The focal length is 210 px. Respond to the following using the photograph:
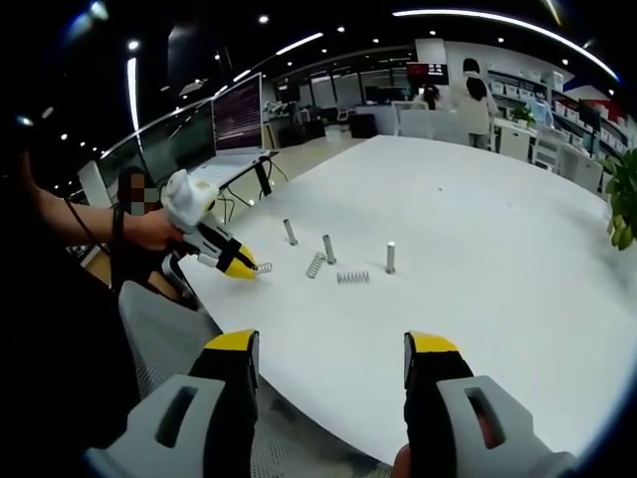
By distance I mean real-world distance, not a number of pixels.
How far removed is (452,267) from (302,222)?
0.343 metres

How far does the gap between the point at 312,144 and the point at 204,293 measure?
4.744 meters

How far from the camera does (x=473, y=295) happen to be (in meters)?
0.261

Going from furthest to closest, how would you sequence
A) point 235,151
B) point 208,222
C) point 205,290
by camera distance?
1. point 235,151
2. point 205,290
3. point 208,222

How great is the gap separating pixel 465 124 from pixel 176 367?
1.581 meters

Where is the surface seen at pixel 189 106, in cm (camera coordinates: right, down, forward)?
(-380.1, -381.9, 398.1)

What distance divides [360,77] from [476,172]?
5607mm

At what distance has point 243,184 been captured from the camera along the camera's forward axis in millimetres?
3254

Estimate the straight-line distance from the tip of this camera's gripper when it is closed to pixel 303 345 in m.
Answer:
0.163

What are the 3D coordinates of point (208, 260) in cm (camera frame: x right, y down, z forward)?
(-17.7, 2.5, 28.1)

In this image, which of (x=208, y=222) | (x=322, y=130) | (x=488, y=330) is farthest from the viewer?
(x=322, y=130)

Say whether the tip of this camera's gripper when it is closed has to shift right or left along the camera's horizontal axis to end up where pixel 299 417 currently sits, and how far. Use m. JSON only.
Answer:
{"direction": "left", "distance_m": 0.037}

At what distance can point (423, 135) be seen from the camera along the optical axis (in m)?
1.062

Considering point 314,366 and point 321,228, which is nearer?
point 314,366

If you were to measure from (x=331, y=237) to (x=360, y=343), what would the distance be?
9.22 inches

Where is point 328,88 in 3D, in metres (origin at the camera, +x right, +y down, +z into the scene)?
(0.063, -4.297, 4.679)

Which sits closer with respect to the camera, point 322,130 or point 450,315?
point 450,315

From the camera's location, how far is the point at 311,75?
452.5cm

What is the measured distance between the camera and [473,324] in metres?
0.227

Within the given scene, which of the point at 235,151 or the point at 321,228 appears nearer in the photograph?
the point at 321,228

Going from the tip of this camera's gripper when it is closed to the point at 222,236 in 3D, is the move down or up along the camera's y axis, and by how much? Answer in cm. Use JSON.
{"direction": "up", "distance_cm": 7.4}

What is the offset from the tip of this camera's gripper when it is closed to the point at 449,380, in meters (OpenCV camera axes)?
(0.041, -0.011, -0.070)

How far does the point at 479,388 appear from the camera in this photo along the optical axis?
1.78 inches

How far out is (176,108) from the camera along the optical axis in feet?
12.354

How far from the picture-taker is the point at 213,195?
27.1cm

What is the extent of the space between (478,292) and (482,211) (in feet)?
0.844

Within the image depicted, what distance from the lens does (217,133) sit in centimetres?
66.2
